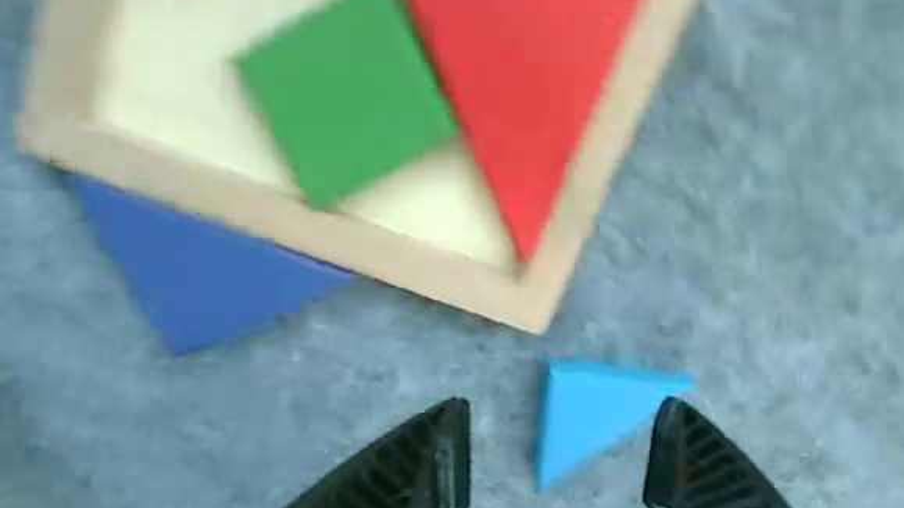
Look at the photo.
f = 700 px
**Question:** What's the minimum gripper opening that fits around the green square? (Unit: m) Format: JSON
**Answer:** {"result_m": 0.036}

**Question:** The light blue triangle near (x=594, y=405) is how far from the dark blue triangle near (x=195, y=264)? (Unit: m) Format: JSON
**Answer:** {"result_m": 0.096}

